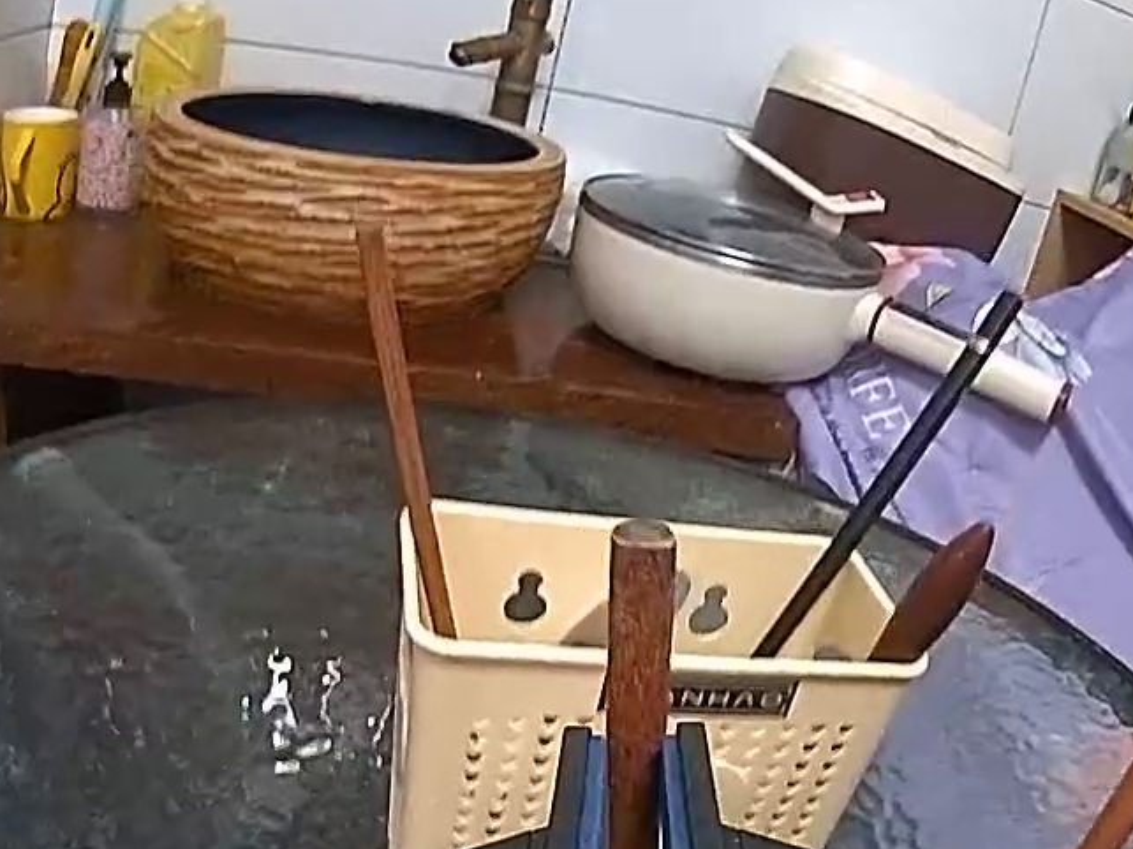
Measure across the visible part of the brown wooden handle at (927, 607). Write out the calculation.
Real size ≈ 4.8 cm
Edges: (884, 663), (991, 526)
Apparent size = √((991 − 884)² + (663 − 526)²) = 174 px
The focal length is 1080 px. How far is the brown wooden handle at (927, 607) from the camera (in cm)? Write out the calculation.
Depth = focal length × real size / apparent size = 1080 × 4.8 / 174 = 29.8 cm
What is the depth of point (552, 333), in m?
0.960
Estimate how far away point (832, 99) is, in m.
1.043
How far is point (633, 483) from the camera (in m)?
0.732
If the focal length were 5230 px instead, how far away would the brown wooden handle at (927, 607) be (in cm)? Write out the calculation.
Depth = focal length × real size / apparent size = 5230 × 4.8 / 174 = 144.3 cm
